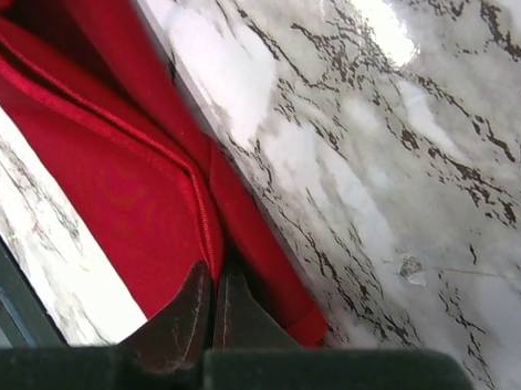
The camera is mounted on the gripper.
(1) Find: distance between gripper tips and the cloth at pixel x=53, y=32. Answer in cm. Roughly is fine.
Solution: Around 10 cm to the cloth at pixel x=53, y=32.
